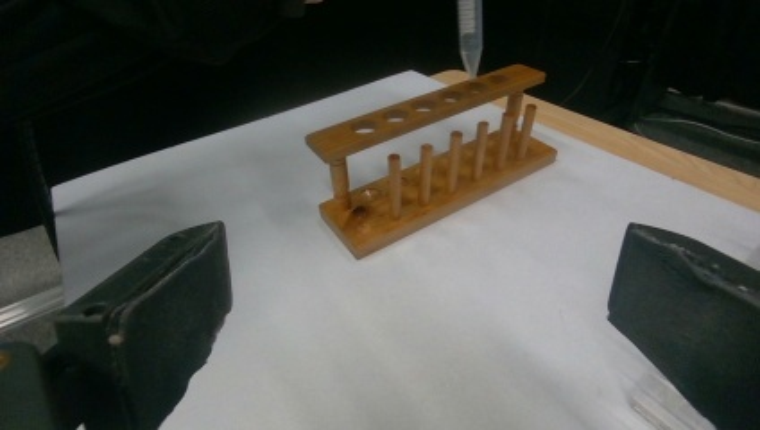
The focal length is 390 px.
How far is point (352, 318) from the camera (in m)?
0.27
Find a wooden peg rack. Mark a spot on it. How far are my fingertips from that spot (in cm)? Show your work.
Where the fingertips would meet: pixel (410, 237), depth ≈ 11.2 cm
Wooden peg rack: pixel (379, 212), depth ≈ 33.5 cm
Ahead = object depth − fingertip depth = 33.5 − 11.2 = 22.3 cm
Right of the fingertips ≈ -0.9 cm
Down from the fingertips ≈ -0.8 cm
Distance = √(ahead² + right² + down²) = √(22.3² + (-0.9)² + (-0.8)²) = 22.3 cm
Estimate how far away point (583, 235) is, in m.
0.32
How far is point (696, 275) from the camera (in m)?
0.07
